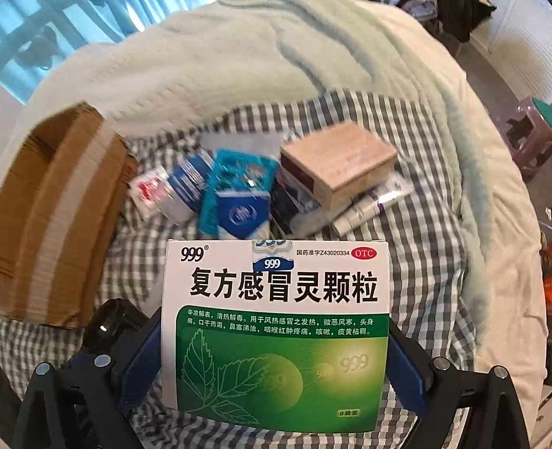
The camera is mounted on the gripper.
**Question:** What is the direct line distance between the pale green blanket at pixel (234, 56) and the teal packet at pixel (237, 168)?
**Answer:** Approximately 259mm

**Question:** Looking at this photo, would you say the teal packet at pixel (237, 168) is nearer to the camera than the pale green blanket at pixel (234, 56)? Answer yes or no.
**Answer:** Yes

**Question:** Please report the distance between the lens and the surface at (320, 216).
**Answer:** Approximately 252mm

